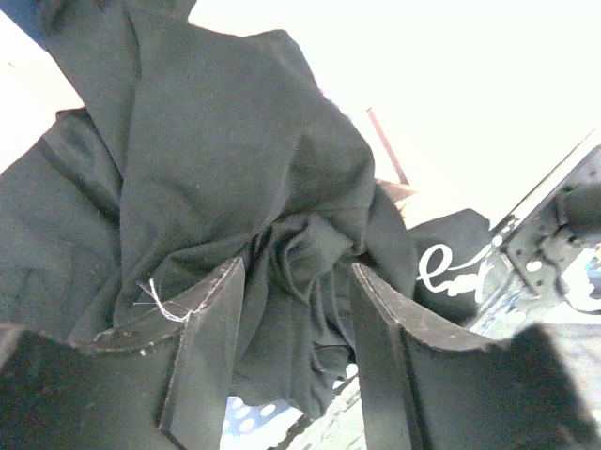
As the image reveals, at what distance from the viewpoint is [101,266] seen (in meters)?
0.18

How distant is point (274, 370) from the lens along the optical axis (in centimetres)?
17.8

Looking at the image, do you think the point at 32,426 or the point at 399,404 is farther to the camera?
the point at 399,404

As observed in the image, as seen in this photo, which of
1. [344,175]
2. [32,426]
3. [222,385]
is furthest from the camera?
[344,175]

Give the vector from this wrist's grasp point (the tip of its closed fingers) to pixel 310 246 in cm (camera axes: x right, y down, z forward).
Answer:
(0.7, -0.8, 2.8)

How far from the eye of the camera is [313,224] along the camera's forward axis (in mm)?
175

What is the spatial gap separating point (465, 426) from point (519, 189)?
40.0cm

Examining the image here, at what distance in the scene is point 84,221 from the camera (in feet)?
0.56

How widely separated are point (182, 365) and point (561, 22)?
0.55 m

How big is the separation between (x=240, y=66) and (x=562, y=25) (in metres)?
0.45

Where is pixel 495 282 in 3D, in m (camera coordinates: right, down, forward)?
(0.194, 0.056, 0.364)

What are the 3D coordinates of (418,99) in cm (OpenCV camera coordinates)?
(11.5, -12.4, 35.7)

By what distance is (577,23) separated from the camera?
42.9 cm

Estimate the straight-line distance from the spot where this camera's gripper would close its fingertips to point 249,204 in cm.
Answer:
3.5

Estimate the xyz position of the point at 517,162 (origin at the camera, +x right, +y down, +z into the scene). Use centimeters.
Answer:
(23.2, -6.8, 38.9)

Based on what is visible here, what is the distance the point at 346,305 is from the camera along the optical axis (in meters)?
0.20

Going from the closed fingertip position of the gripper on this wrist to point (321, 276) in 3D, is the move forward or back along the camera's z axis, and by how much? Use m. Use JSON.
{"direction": "forward", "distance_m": 0.041}

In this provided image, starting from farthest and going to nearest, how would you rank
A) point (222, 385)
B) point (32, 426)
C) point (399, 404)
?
point (222, 385), point (399, 404), point (32, 426)

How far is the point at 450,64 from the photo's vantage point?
0.37 metres

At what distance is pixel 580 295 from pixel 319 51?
37.8cm

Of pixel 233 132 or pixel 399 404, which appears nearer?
pixel 399 404

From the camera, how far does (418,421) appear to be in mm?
68

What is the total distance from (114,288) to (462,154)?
1.098ft

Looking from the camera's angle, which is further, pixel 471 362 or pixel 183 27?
pixel 183 27

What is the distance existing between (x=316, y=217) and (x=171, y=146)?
0.238 ft

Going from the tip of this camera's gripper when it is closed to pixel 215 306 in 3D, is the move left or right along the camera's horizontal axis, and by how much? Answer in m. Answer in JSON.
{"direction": "left", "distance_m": 0.021}

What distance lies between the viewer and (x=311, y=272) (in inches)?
7.30
